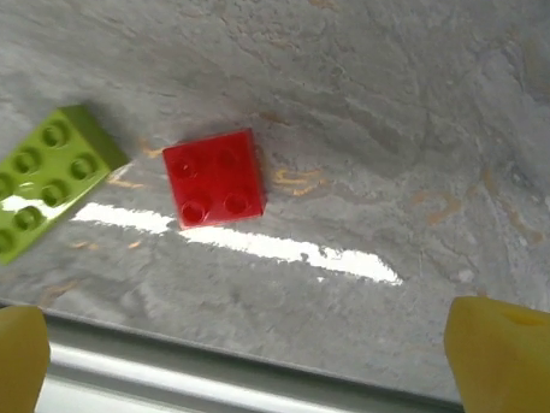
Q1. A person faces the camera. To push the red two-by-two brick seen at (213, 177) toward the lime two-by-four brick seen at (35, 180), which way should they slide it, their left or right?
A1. Right

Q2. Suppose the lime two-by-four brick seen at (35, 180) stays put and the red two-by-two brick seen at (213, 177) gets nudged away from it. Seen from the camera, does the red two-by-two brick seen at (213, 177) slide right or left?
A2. Right

